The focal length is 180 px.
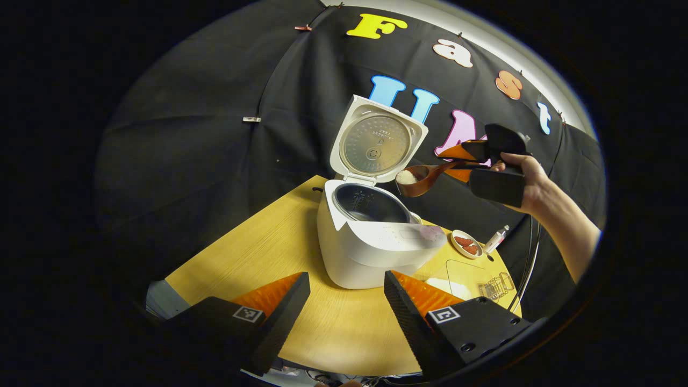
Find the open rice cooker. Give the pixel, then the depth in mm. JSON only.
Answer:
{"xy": [376, 236], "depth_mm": 247}

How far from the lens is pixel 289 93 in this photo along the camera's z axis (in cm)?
69.5

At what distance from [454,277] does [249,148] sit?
3.557 ft

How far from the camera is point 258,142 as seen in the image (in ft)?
2.567

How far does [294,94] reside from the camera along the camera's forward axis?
0.701 metres

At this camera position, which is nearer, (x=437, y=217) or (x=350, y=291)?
(x=350, y=291)

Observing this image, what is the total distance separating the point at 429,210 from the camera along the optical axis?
0.848 metres

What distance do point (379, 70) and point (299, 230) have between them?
87.6 centimetres

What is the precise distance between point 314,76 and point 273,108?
0.285 meters

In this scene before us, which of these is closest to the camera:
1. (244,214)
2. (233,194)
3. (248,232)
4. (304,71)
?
(248,232)

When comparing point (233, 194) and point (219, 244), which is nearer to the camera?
point (219, 244)

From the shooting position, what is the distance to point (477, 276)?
0.347m

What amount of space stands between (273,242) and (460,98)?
103.7cm

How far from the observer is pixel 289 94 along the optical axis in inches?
27.51

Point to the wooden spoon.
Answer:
(421, 179)

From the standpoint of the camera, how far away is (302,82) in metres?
0.675

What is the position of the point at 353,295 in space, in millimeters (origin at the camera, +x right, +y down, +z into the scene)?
(20, 249, 321)

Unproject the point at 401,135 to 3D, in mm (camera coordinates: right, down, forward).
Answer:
(160, -193, 437)

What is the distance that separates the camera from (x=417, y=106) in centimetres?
65.8
